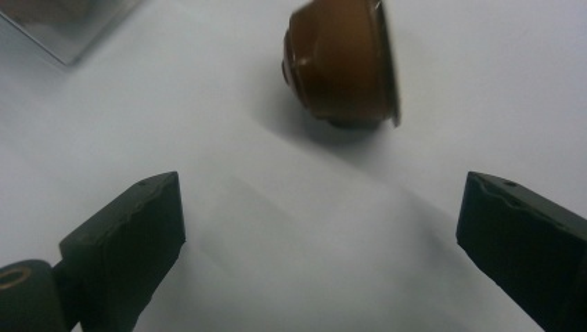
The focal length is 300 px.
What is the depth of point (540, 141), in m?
0.121
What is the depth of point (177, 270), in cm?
10.3
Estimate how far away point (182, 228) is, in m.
0.095
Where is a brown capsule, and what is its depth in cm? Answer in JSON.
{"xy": [337, 65], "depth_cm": 9.0}
